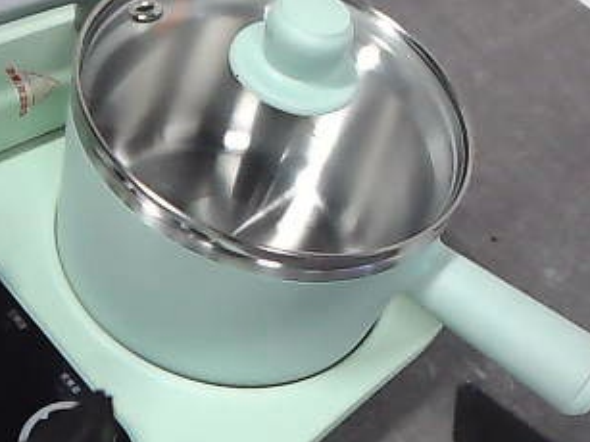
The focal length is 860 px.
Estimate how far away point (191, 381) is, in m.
0.35
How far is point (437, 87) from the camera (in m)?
0.36
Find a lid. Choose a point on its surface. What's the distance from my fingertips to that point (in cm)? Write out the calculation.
Where the fingertips would meet: at (289, 418), depth ~ 12.3 cm
Lid: at (243, 64), depth ~ 31.0 cm
Ahead = object depth - fingertip depth = 31.0 - 12.3 = 18.7 cm
Right of the fingertips ~ -1.5 cm
Down from the fingertips ~ -8.2 cm
Total distance = sqrt(ahead**2 + right**2 + down**2) = sqrt(18.7**2 + (-1.5)**2 + (-8.2)**2) = 20.5 cm
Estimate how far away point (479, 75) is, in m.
0.64
